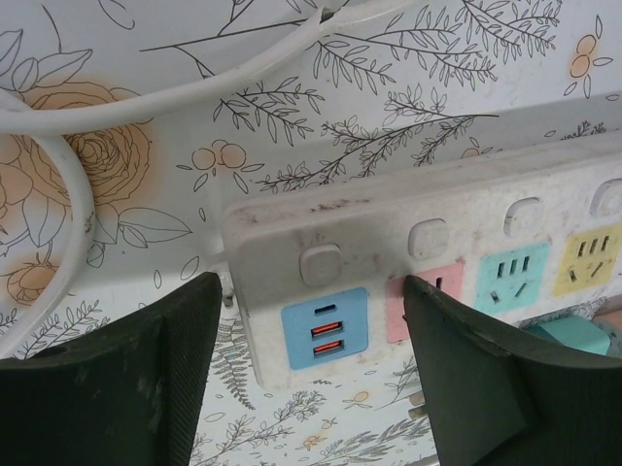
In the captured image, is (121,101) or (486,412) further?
(121,101)

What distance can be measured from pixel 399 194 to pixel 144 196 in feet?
0.302

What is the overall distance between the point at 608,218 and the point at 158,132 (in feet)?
0.611

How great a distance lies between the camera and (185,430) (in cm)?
10.8

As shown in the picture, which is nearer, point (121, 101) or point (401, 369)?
point (121, 101)

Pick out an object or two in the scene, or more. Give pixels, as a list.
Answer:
- white cable (81, 200)

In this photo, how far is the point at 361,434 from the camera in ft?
0.787

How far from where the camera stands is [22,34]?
108 millimetres

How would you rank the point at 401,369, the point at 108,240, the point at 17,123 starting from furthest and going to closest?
1. the point at 401,369
2. the point at 108,240
3. the point at 17,123

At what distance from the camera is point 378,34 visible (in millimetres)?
133

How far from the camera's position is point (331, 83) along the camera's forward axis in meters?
0.137

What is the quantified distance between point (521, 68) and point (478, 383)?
0.133m

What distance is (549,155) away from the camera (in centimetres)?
15.2

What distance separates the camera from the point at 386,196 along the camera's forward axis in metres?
0.135

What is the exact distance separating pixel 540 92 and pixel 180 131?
14.9cm

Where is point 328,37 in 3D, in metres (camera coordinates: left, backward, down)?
(-0.007, -0.130, -0.067)

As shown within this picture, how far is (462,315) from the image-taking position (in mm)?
99

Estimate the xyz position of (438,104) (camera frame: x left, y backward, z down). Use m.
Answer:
(-0.053, -0.151, -0.052)
